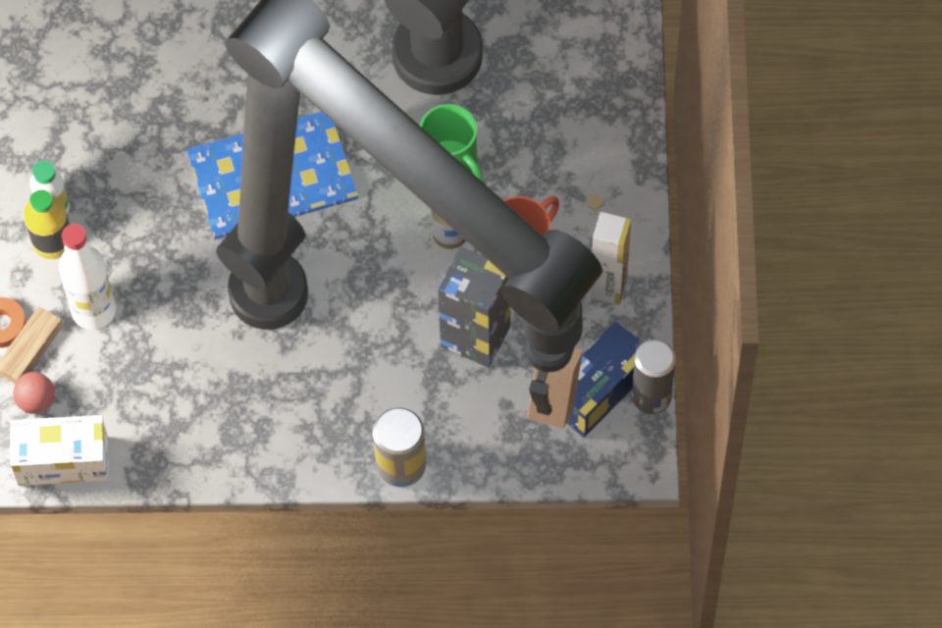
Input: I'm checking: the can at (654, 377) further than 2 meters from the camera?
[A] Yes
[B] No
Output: [A]
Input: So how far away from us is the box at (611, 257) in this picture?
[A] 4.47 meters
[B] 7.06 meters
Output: [A]
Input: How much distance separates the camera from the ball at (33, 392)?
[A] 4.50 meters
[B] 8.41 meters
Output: [A]
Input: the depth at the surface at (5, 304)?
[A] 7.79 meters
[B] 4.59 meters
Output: [B]
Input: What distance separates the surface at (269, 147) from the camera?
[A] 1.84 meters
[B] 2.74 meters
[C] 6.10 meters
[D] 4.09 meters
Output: [D]
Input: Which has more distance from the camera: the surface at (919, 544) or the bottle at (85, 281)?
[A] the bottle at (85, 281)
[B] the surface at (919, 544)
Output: [B]
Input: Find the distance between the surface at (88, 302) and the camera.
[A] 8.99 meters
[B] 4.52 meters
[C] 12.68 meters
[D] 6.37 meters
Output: [B]
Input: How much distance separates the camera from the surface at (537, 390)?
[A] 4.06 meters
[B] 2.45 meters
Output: [A]
